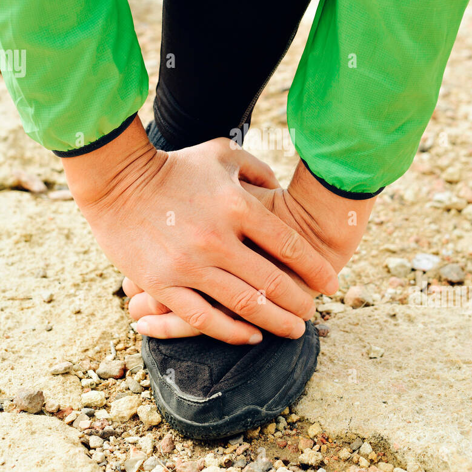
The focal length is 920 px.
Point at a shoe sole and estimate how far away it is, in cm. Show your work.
Position in the image: (245, 412)
Edges: (164, 418), (306, 385)
Apparent size = sqrt((306 - 164)^2 + (418 - 385)^2) = 146 px
Physical size: about 9.0 cm
Depth = focal length * physical size / apparent size = 920 * 9.0 / 146 = 56.7 cm
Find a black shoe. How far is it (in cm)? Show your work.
Position in the image: (226, 380)
Edges: (152, 389), (314, 369)
Apparent size = sqrt((314 - 152)^2 + (389 - 369)^2) = 163 px
Physical size: about 10.3 cm
Depth = focal length * physical size / apparent size = 920 * 10.3 / 163 = 58.1 cm
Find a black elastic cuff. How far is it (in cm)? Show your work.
Position in the image: (99, 140)
Edges: (57, 156), (136, 116)
Apparent size = sqrt((136 - 57)^2 + (156 - 116)^2) = 89 px
Physical size: about 5.3 cm
Depth = focal length * physical size / apparent size = 920 * 5.3 / 89 = 54.8 cm
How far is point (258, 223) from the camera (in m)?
0.584
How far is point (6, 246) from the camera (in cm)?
72.9
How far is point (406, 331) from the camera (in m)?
0.669
